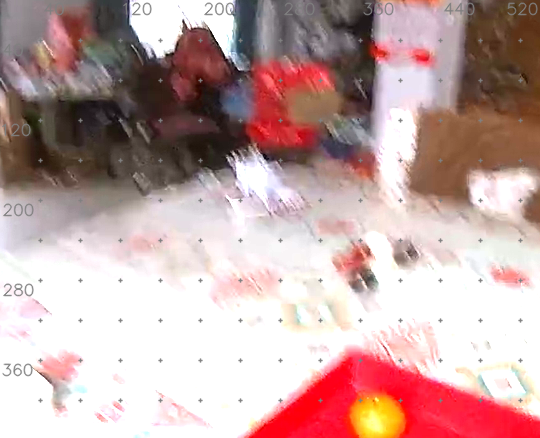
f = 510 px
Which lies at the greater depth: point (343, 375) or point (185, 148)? Point (185, 148) sits farther back.
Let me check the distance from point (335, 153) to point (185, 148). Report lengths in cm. approx 125 centimeters
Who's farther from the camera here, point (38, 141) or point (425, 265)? Point (38, 141), it's more distant.
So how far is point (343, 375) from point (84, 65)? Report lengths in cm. Looks like 393 centimeters.
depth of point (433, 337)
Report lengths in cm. Maybe 42 centimeters.
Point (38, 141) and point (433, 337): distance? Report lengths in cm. It's about 421 centimeters.
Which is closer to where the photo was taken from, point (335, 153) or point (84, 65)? Closer: point (335, 153)
